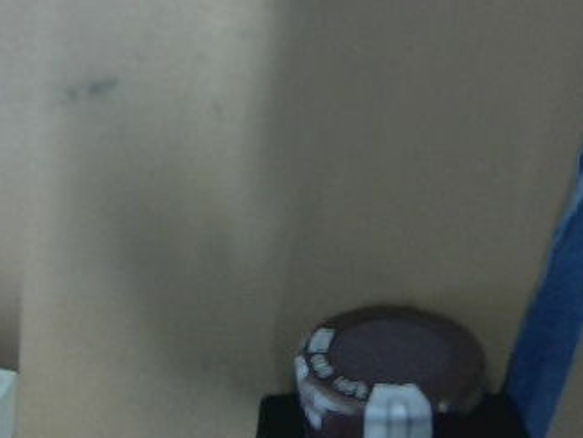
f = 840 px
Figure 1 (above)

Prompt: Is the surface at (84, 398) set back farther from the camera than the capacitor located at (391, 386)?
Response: Yes

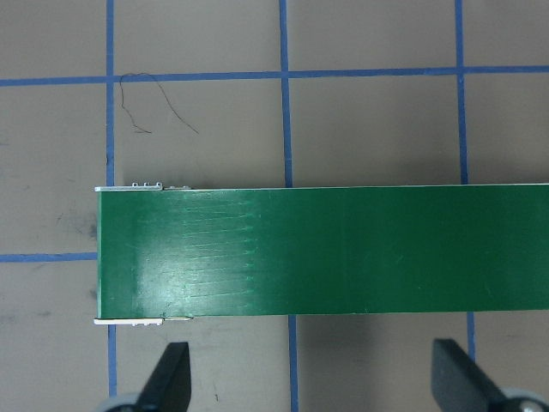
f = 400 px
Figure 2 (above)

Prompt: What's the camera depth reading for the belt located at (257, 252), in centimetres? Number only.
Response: 46.9

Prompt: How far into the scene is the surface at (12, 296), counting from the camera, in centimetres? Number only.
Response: 53.2

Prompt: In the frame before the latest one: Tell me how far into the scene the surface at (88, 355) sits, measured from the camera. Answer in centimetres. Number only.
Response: 16.5

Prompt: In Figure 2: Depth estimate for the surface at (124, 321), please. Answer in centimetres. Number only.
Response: 46.3

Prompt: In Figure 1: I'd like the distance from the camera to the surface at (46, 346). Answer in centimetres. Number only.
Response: 16.5

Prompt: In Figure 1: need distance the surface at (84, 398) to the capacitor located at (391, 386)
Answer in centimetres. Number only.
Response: 6.6

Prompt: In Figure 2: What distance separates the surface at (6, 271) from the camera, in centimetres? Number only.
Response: 53.3

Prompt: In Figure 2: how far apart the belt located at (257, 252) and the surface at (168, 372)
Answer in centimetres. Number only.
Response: 34.7

